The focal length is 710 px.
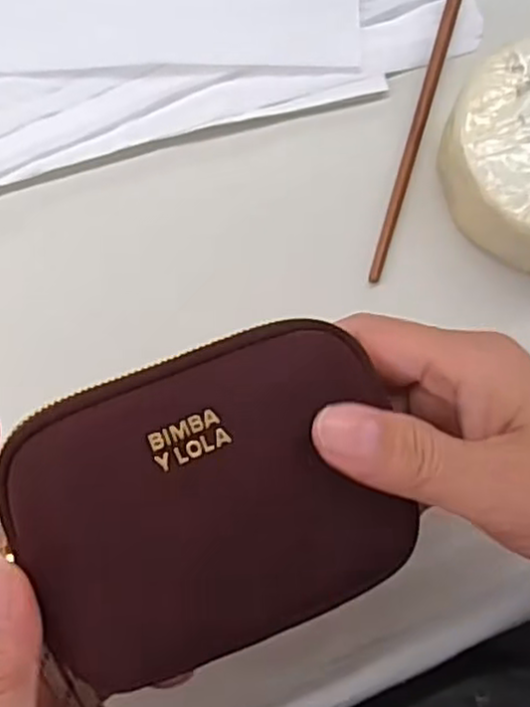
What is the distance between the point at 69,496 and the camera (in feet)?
0.652

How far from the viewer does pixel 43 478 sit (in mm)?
200

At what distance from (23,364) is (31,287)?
0.118 feet

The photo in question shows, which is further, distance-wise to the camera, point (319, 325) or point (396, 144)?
point (396, 144)

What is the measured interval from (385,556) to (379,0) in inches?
10.03

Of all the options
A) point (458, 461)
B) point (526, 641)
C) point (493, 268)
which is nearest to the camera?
point (458, 461)

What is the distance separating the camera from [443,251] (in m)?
0.312

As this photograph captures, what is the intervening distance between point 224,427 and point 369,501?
47mm

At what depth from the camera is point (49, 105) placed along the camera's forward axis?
1.046ft

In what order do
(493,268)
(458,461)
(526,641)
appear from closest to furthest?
(458,461) → (493,268) → (526,641)

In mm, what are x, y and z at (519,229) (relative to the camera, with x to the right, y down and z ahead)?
(101, -50, 281)

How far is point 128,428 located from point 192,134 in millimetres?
172

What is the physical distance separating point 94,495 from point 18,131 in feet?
0.636

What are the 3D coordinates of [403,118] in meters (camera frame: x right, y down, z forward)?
(0.064, -0.109, 0.325)

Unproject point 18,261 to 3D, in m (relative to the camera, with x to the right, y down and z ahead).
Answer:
(-0.115, -0.043, 0.331)

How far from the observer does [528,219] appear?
0.912ft

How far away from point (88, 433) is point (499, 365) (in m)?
0.119

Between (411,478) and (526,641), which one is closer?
(411,478)

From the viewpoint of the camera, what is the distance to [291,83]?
1.066 feet

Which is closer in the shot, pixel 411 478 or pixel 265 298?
pixel 411 478

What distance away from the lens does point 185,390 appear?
0.204 m

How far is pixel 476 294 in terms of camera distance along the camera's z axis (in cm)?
30.6

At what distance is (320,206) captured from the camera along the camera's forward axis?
32.4 cm
